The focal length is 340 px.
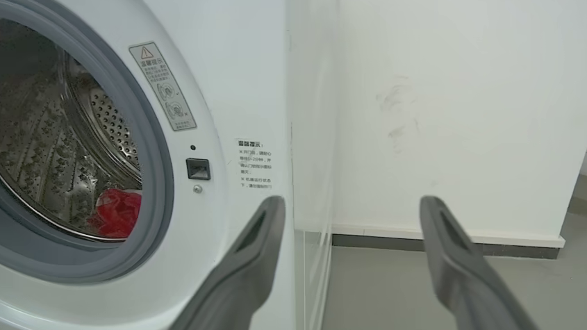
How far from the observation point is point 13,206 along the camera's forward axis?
0.534m

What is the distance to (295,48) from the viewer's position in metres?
0.304

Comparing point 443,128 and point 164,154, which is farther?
point 443,128

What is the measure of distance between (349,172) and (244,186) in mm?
673

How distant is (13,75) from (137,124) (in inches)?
17.36

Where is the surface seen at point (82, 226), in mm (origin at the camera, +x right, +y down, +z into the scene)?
(-394, 116, 698)

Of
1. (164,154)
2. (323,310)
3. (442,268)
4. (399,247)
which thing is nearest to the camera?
(442,268)

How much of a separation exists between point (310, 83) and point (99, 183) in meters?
0.596

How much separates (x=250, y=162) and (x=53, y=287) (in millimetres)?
348

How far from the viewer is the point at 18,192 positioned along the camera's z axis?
560mm

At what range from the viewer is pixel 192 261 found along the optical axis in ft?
1.352

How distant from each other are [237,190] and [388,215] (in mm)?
745

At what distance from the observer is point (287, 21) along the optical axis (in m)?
0.282

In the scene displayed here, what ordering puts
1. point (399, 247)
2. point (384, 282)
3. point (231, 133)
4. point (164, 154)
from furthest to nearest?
1. point (399, 247)
2. point (384, 282)
3. point (164, 154)
4. point (231, 133)

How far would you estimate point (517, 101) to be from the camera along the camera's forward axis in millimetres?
805

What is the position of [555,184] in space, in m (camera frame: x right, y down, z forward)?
(0.726, 0.050, 0.849)

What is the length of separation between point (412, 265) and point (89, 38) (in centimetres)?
89.9

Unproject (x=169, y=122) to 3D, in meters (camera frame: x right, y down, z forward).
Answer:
(-0.117, -0.040, 0.353)

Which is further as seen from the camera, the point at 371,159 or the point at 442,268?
the point at 371,159

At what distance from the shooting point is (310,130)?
41.9 centimetres

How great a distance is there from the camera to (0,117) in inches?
24.91

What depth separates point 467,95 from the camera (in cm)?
83.0

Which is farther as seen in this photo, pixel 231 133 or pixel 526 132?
pixel 526 132
